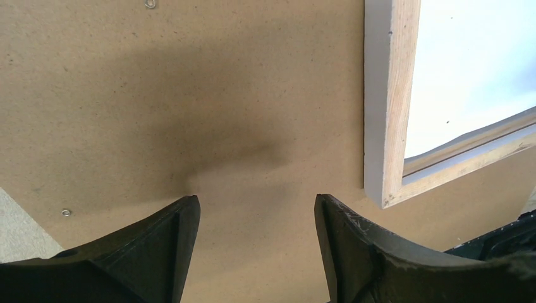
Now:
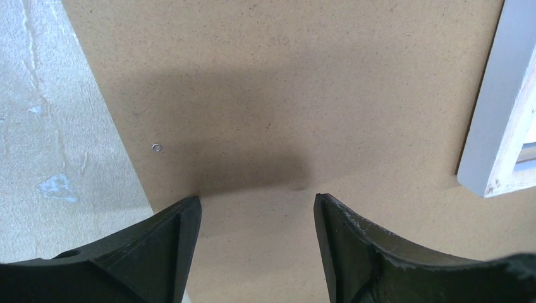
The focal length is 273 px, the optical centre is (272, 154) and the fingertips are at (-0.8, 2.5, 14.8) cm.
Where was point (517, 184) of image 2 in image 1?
[406, 196]
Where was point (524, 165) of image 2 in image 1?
[408, 179]
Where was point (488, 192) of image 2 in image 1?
[385, 205]
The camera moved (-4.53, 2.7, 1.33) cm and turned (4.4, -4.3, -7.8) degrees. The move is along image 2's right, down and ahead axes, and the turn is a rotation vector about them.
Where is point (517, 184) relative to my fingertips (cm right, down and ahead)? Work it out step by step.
Match in image 1: (406, 196)
Lens distortion: small
Without the rotation = (406, 196) rotated by (-4.4, 4.3, 7.8) degrees = (426, 240)
Disparity in x = 426 − 517 = -91 px
Pixels from centre = 426 − 272 = 154 px
Depth = (focal length × move right − pixels from centre × move ahead) / disparity = (273 × (-4.53) − 154 × 1.33) / (-91) = (-1236.69 − 204.82) / (-91) = -1441.51 / (-91) = 15.8 cm
Right of the camera ≈ 14.4 cm
Down from the camera ≈ 1.8 cm
From the fingertips = (right, down, depth) − fingertips = (14.4, 1.8, 15.8) − (-0.8, 2.5, 14.8) = (15.2, -0.7, 1.0) cm
Would closing now pinch that exact spot? no
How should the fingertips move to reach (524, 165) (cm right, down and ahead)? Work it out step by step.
Match in image 1: (408, 179)
Lens distortion: small
Without the rotation = (408, 179) rotated by (-4.4, 4.3, 7.8) degrees = (430, 223)
Disparity in x = 430 − 524 = -94 px
Pixels from centre = 430 − 272 = 158 px
Depth = (focal length × move right − pixels from centre × move ahead) / disparity = (273 × (-4.53) − 158 × 1.33) / (-94) = (-1236.69 − 210.14) / (-94) = -1446.83 / (-94) = 15.4 cm
Right of the camera ≈ 14.5 cm
Down from the camera ≈ 0.7 cm
From the fingertips = (right, down, depth) − fingertips = (14.5, 0.7, 15.4) − (-0.8, 2.5, 14.8) = (15.3, -1.8, 0.6) cm
Would closing now pinch that exact spot? no
